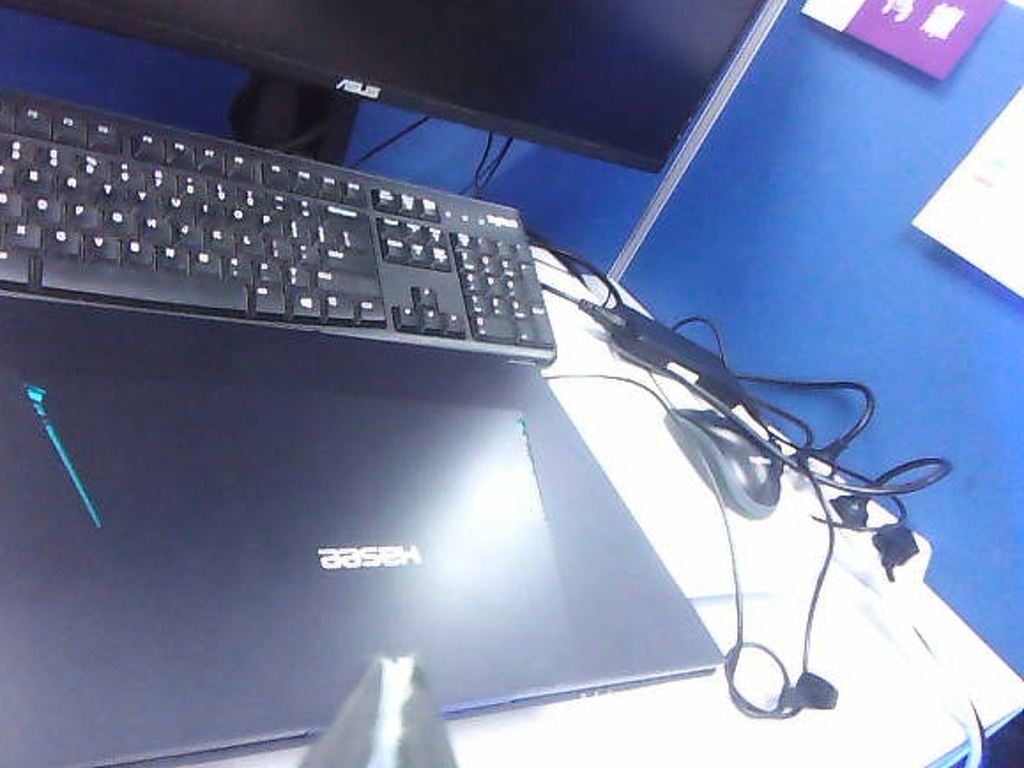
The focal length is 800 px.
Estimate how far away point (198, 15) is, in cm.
45.2
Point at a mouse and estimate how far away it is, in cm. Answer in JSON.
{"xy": [727, 459], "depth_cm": 57.0}
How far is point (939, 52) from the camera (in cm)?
65.4
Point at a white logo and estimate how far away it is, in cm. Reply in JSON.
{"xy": [335, 556], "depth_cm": 34.8}
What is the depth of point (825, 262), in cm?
74.8
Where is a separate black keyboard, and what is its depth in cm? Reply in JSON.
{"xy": [23, 193], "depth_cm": 44.4}
